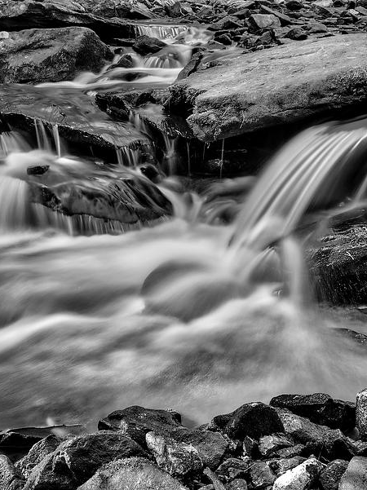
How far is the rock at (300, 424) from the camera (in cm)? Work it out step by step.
Opposite edges: (273, 408), (325, 432)
Real size ≈ 29.5 cm
Size in pixels = √((325 - 273)² + (432 - 408)²) = 57 px
Focal length ≈ 530 px
Distance = focal length · real size / size in pixels = 530 · 29.5 / 57 = 274.3 cm
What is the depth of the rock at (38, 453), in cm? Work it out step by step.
Opposite edges: (17, 473), (56, 435)
Real size ≈ 26.6 cm
Size in pixels = √((56 - 17)² + (473 - 435)²) = 54 px
Distance = focal length · real size / size in pixels = 530 · 26.6 / 54 = 261.1 cm
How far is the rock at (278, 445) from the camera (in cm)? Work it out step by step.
Opposite edges: (260, 454), (293, 441)
Real size ≈ 16.9 cm
Size in pixels = √((293 - 260)² + (454 - 441)²) = 35 px
Distance = focal length · real size / size in pixels = 530 · 16.9 / 35 = 255.9 cm
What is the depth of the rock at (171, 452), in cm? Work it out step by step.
Opposite edges: (146, 445), (203, 465)
Real size ≈ 26.6 cm
Size in pixels = √((203 - 146)² + (465 - 445)²) = 60 px
Distance = focal length · real size / size in pixels = 530 · 26.6 / 60 = 235.0 cm
